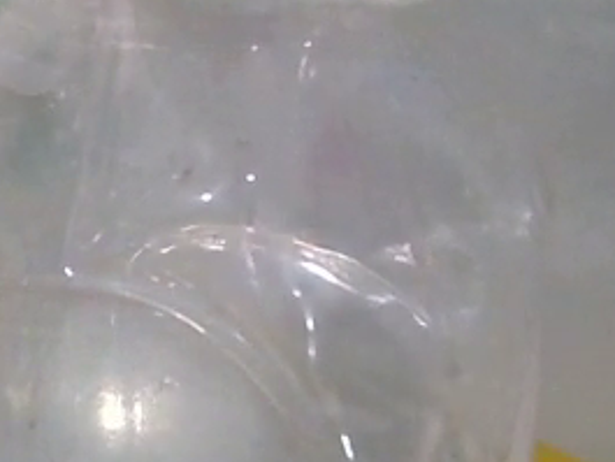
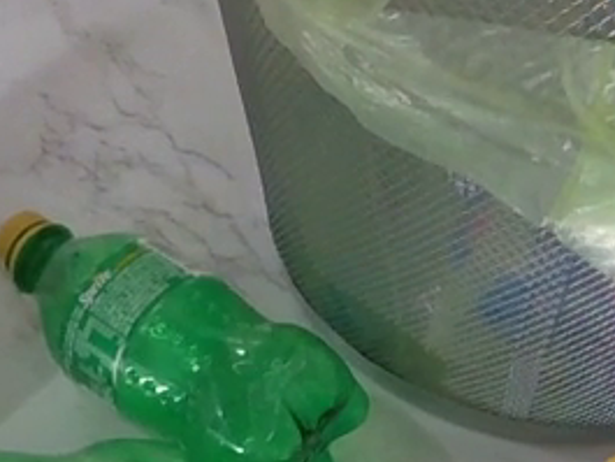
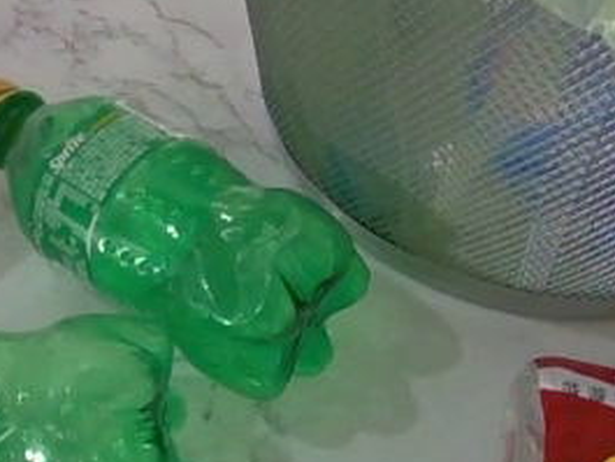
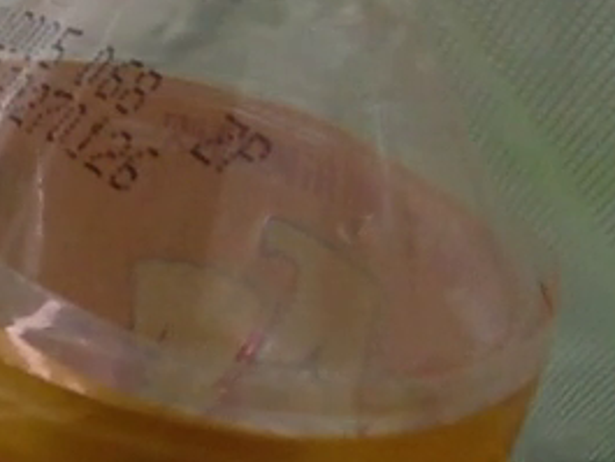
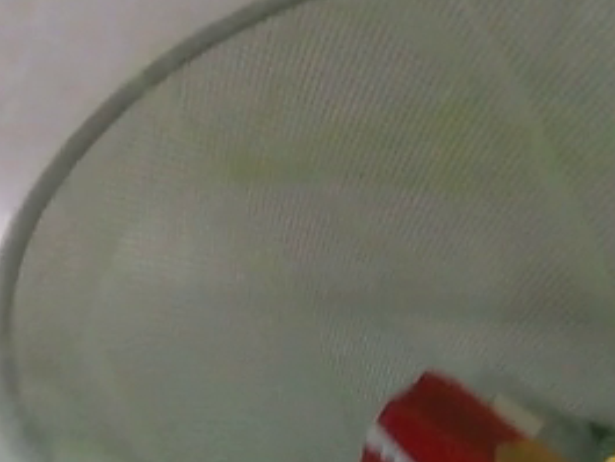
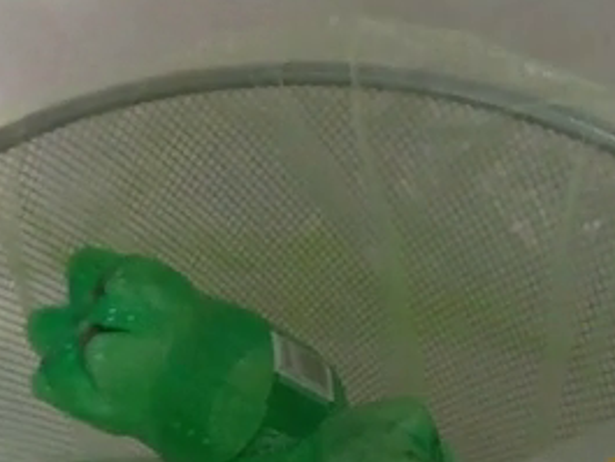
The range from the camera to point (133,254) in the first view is 6.4cm.
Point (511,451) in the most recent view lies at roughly 35.7cm from the camera.
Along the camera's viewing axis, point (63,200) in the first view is 6.6cm out.
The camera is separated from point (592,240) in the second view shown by 20.4cm.
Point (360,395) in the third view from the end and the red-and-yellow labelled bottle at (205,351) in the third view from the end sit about 1.1cm from each other.
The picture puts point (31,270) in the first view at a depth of 6.3cm.
